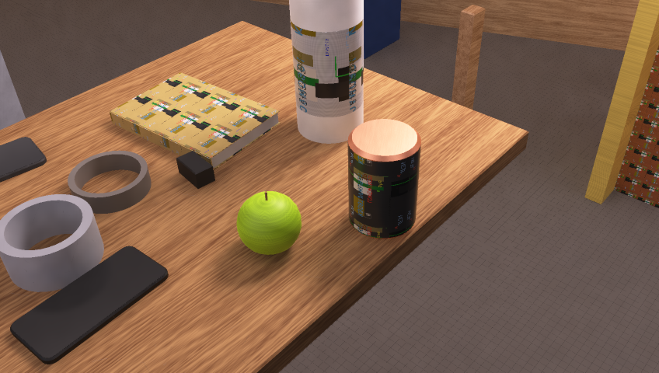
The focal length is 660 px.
how far is it the book near [196, 119] to the can near [383, 178]
32.6 cm
I'd like to know which is nearer the camera: the can near [383, 178] or the book near [196, 119].
The can
If I'm looking through this camera, how far away is the spot at [504, 124]?
87.0 cm
How far into the scene is the spot at [505, 294], counting from the camera?
183.0 cm
which one closer to camera, the spot at [517, 91] or the spot at [104, 182]?
The spot at [104, 182]
Assess if the spot at [349, 181] is at a larger distance from the camera than the spot at [609, 97].
Nope
Tell me the distance from the viewpoint to the spot at [7, 151].
83.7 cm
